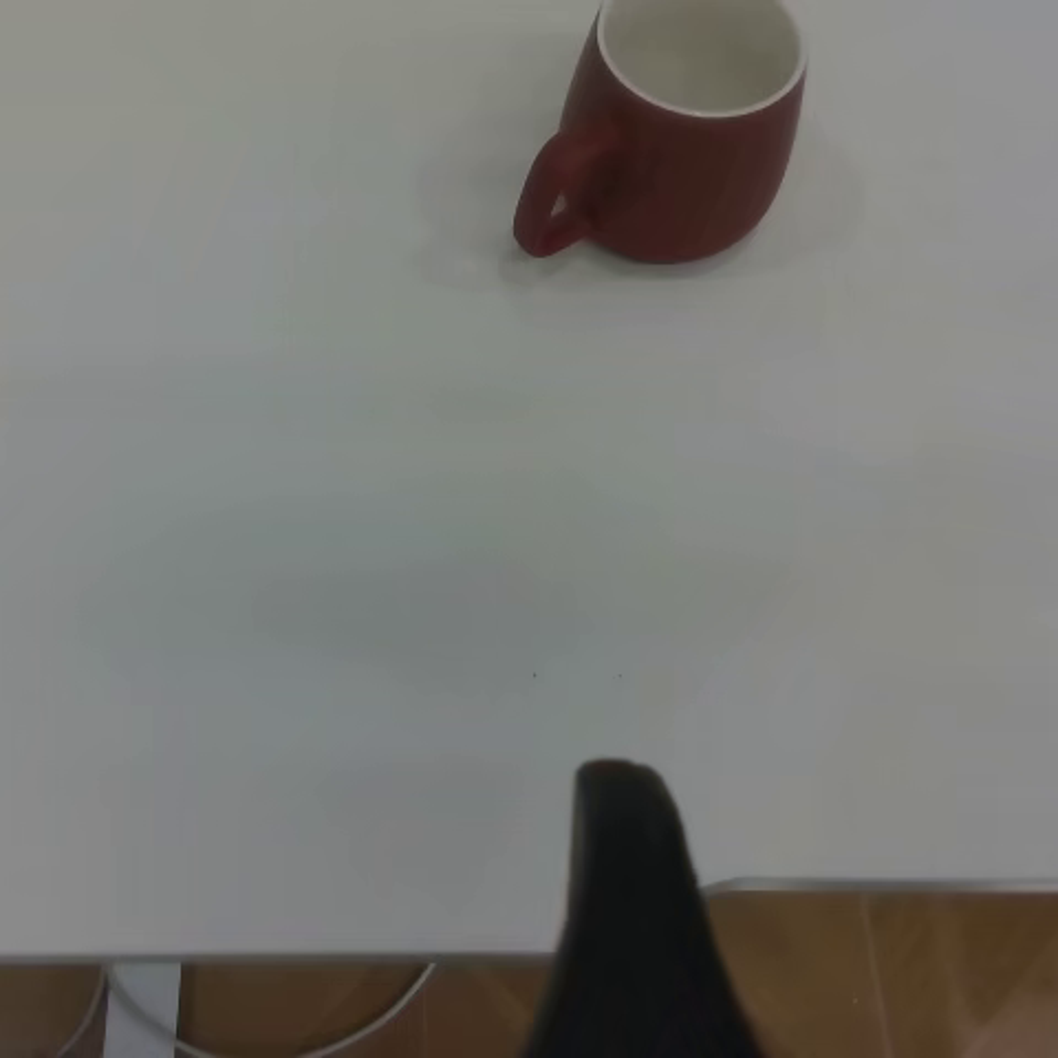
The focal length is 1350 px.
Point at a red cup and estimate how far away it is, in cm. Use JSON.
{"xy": [664, 159], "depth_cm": 50.5}
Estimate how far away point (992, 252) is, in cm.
57.0
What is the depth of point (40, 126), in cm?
59.0
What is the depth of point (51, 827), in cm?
45.8
